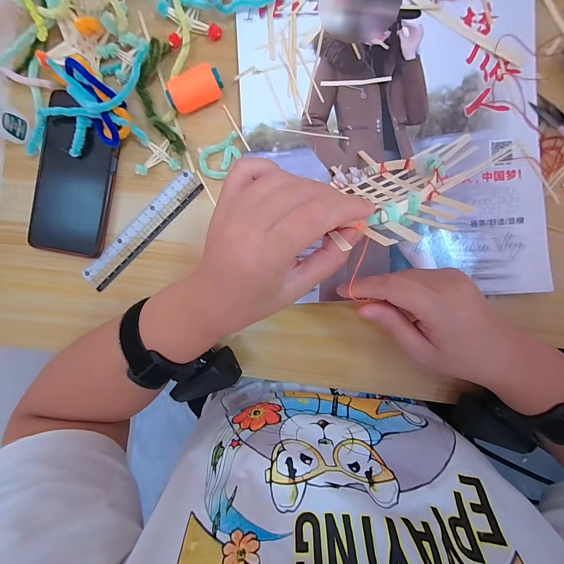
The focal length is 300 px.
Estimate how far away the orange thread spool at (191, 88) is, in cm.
29.3
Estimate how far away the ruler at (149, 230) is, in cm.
31.3
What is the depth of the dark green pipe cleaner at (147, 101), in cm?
29.7
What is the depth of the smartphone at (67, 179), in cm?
31.0
